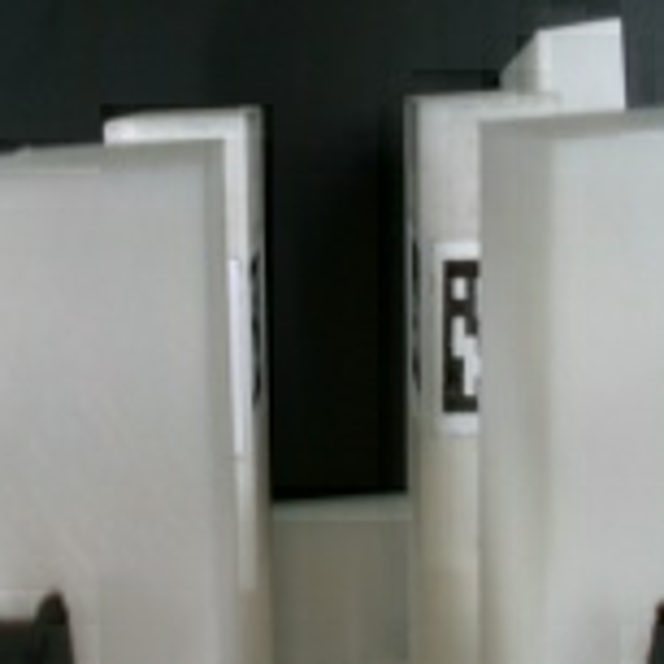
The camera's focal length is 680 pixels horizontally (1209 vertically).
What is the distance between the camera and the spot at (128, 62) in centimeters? 19.0 cm
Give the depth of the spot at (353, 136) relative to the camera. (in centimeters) 19.4 cm
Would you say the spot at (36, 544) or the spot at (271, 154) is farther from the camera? the spot at (271, 154)
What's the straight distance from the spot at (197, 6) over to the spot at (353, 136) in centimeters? 4.9 cm
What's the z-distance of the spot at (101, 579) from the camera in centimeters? 8.3 cm
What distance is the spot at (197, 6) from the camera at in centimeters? 19.1 cm
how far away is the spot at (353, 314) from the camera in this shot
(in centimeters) 19.5 cm
